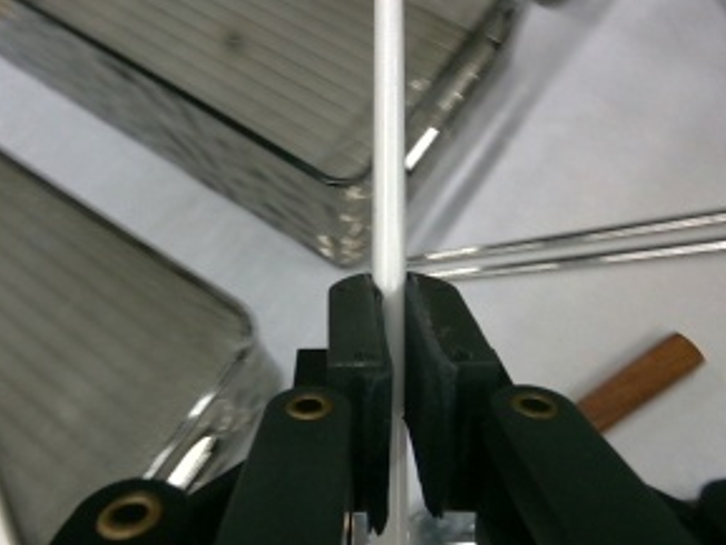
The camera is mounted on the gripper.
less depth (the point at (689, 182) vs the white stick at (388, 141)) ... the white stick at (388, 141)
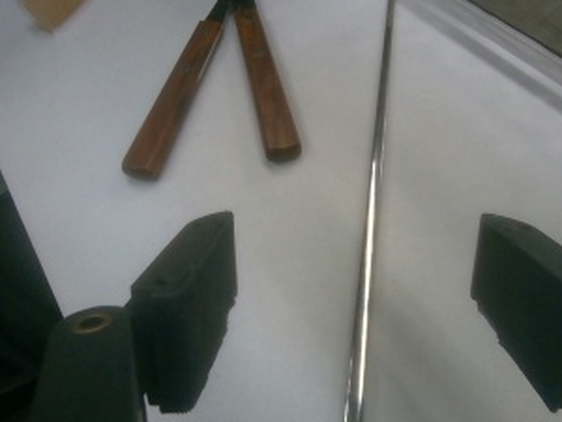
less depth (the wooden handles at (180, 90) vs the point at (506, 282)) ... the point at (506, 282)
